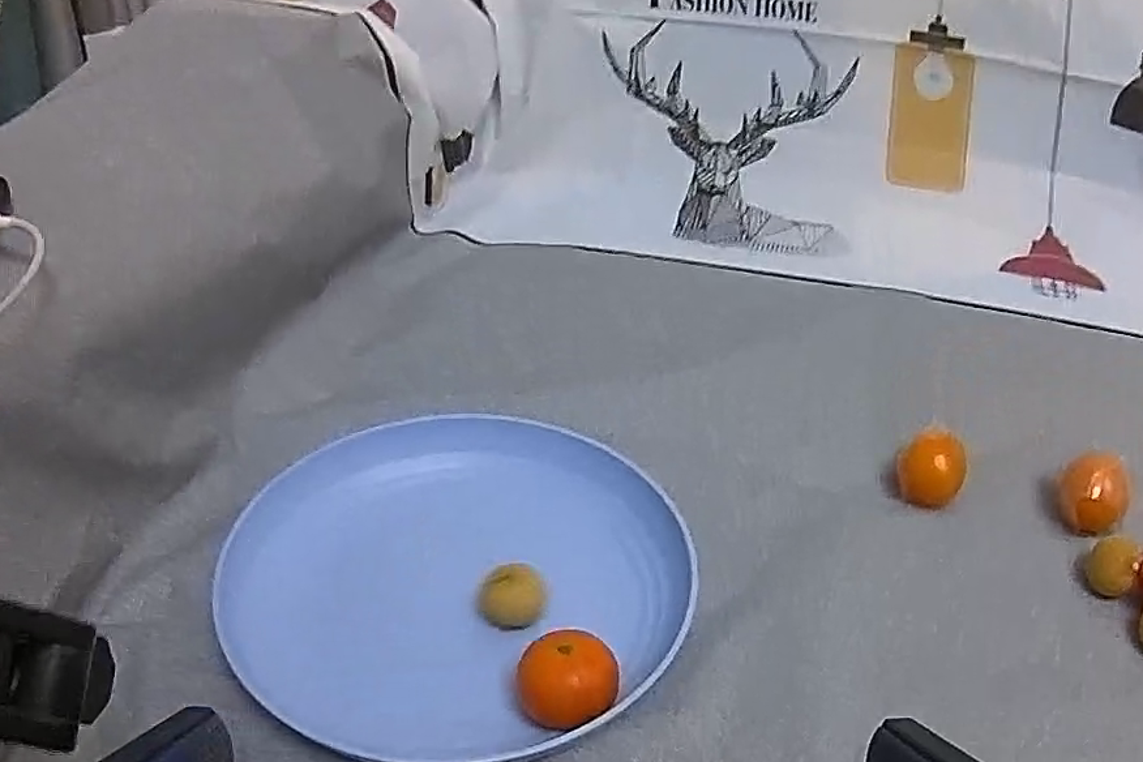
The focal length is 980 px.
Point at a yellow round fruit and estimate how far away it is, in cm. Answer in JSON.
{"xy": [513, 593], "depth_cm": 39.2}
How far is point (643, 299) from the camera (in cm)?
60.7
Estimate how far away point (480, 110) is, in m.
0.701
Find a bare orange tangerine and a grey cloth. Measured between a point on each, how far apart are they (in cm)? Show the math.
Bare orange tangerine: at (564, 675), depth ≈ 34.8 cm
Grey cloth: at (238, 298), depth ≈ 48.0 cm
Offset across the image ≈ 23.6 cm
Depth offset = 48.0 - 34.8 = 13.2 cm
Total distance = sqrt(offset across the image^2 + depth offset^2) = sqrt(23.6^2 + 13.2^2) = 27.0 cm
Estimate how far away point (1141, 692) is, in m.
0.360
